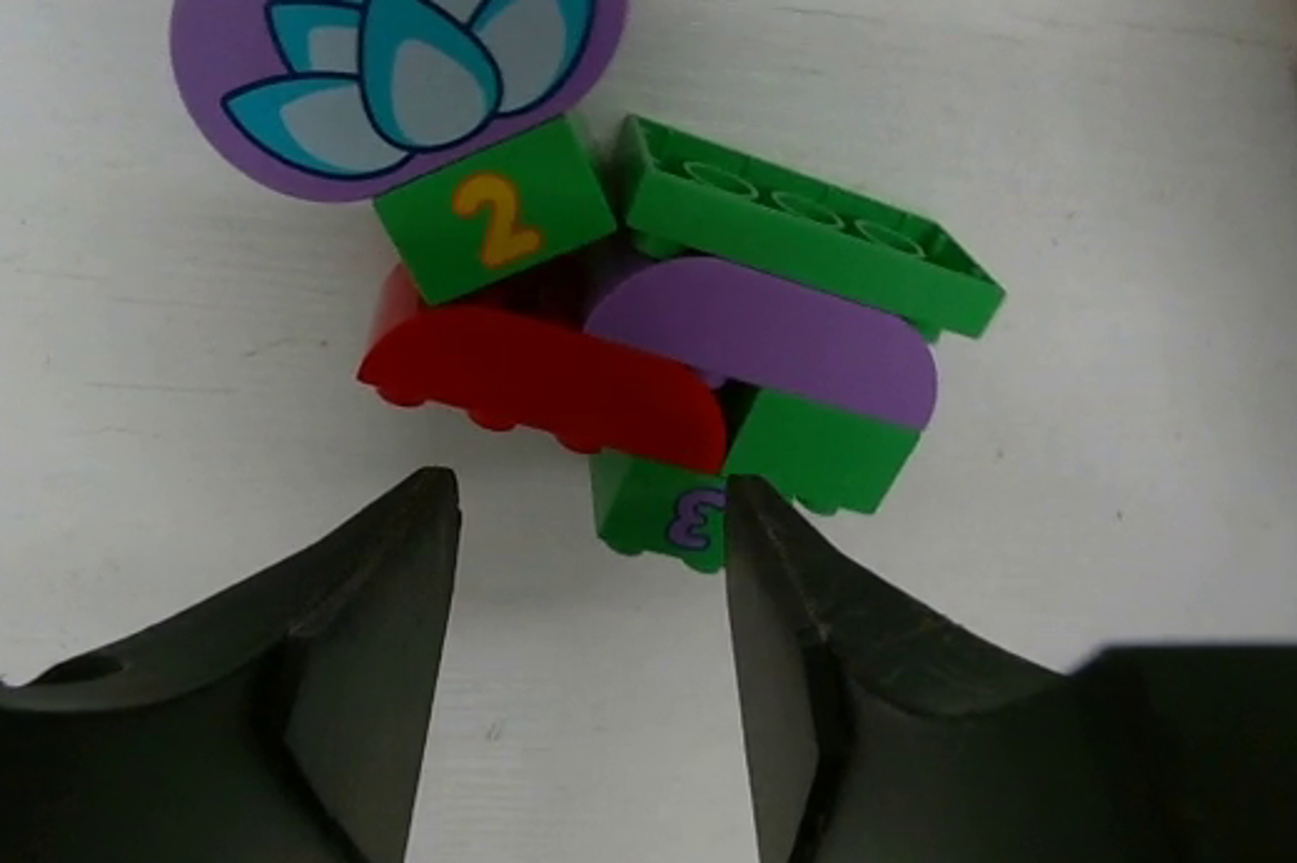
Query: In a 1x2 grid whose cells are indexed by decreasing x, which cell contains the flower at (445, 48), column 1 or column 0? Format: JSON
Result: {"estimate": "column 1"}
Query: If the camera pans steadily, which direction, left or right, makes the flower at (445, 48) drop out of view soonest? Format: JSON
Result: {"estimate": "right"}
